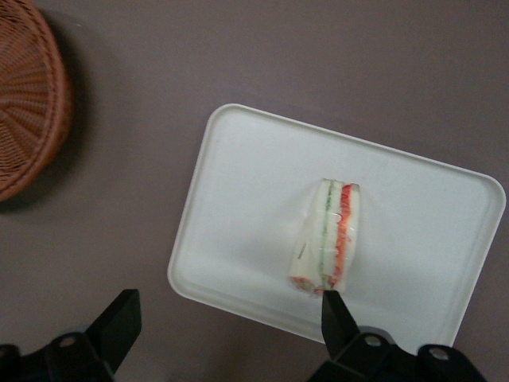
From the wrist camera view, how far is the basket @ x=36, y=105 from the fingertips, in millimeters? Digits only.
415
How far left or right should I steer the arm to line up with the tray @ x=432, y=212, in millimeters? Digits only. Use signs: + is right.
231
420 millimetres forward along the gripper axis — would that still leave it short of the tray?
No
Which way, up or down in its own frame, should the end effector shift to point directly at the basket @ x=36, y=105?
up
